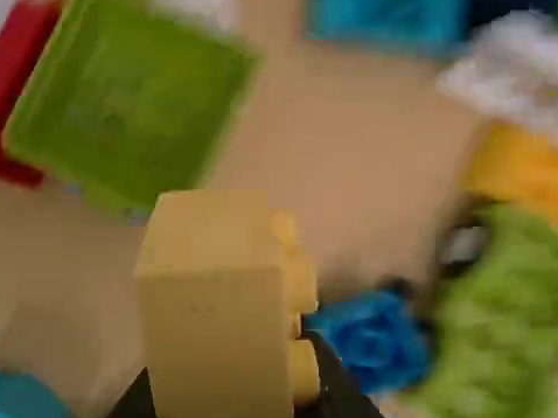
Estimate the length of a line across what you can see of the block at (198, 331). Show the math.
Actual size ≈ 2.0 cm
Edges: (144, 334), (293, 327)
Apparent size = √((293 - 144)² + (334 - 327)²) = 149 px
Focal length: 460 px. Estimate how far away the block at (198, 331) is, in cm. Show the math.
Depth = focal length · actual size / apparent size = 460 · 2.0 / 149 = 6.2 cm
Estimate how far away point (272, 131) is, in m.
0.207
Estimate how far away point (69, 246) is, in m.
0.197
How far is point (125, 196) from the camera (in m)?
0.160
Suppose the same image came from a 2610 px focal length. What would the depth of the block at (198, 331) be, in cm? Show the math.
Depth = focal length · actual size / apparent size = 2610 · 2.0 / 149 = 35.0 cm
